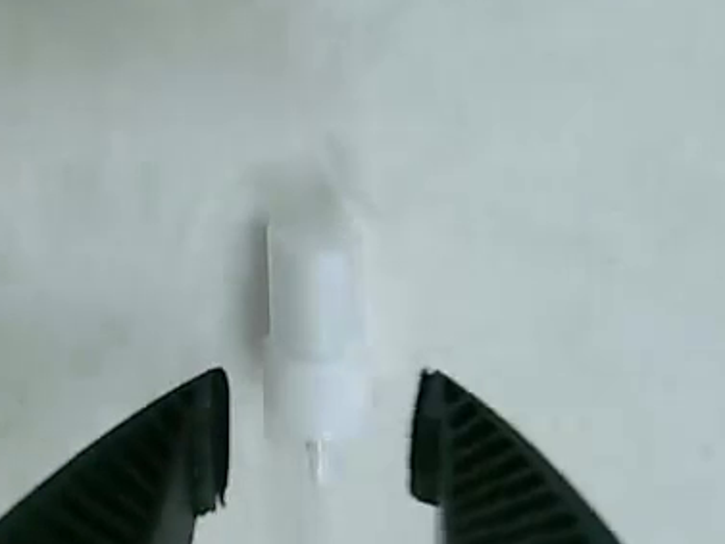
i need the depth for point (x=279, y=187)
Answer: 0.205 meters
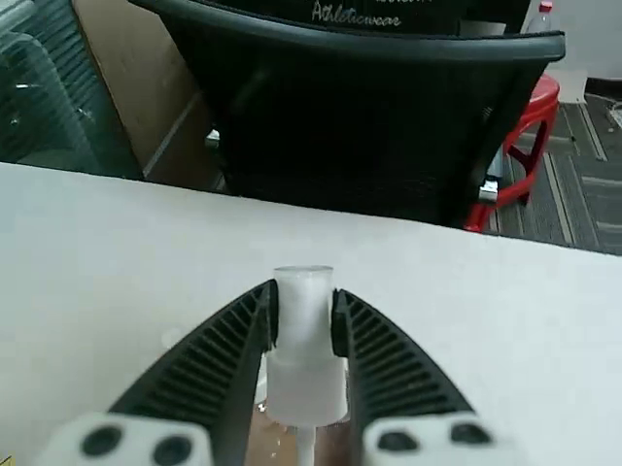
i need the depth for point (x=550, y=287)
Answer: 0.446 meters
